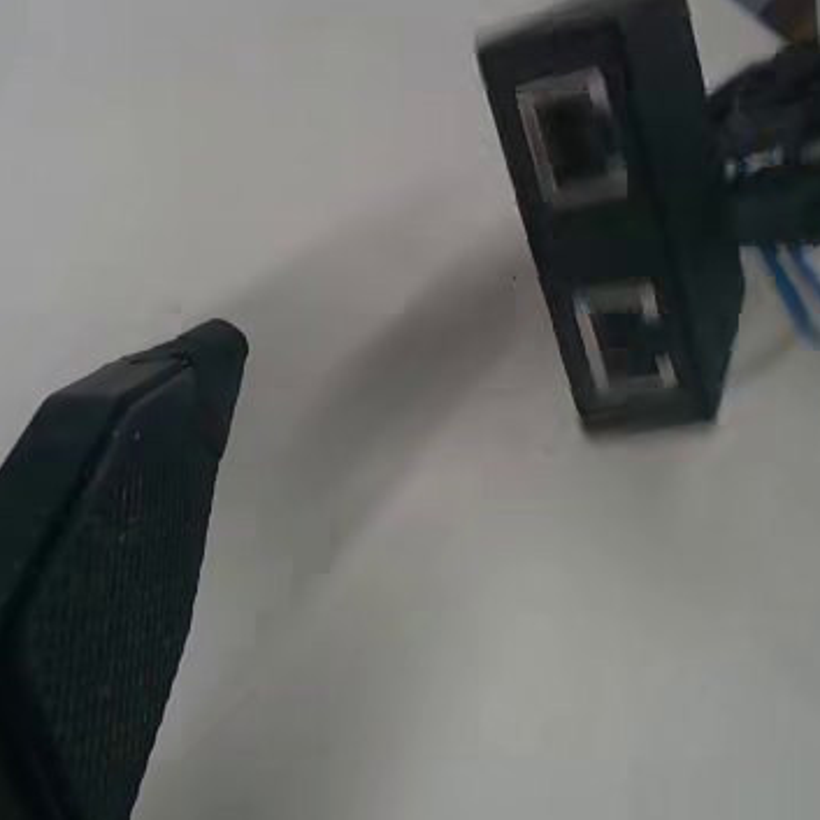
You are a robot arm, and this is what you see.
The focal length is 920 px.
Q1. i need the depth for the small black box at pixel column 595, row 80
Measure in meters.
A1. 0.116 m

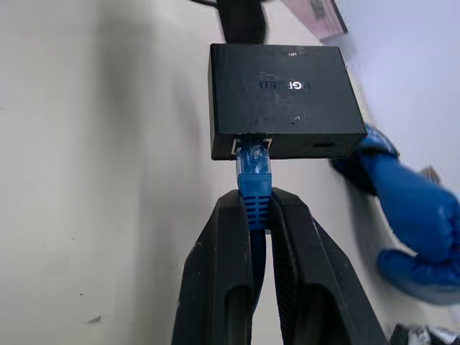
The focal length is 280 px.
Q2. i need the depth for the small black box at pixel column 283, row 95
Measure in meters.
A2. 0.100 m

